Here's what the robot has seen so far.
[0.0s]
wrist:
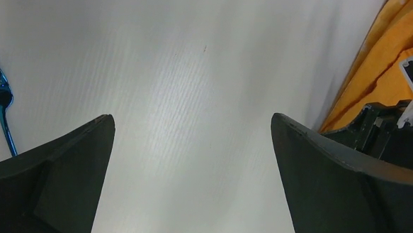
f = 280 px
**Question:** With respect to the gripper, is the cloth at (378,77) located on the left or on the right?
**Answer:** Right.

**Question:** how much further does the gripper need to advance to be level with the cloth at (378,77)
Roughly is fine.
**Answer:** 198 mm.

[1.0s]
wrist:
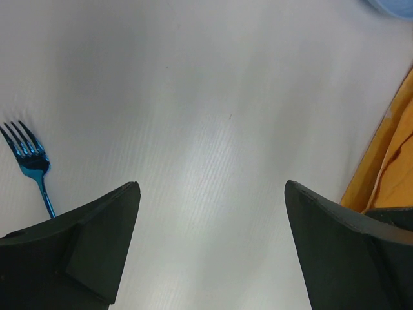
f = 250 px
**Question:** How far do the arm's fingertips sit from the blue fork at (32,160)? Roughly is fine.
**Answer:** 182 mm.

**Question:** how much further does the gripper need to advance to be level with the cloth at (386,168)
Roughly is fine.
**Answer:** 152 mm.

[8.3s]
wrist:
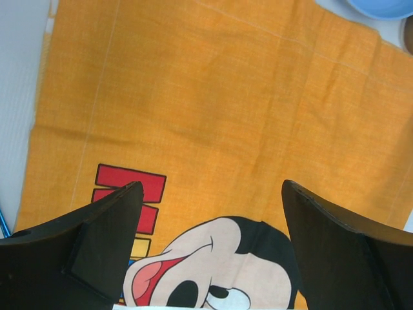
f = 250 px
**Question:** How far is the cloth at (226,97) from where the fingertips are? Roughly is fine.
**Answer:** 160 mm.

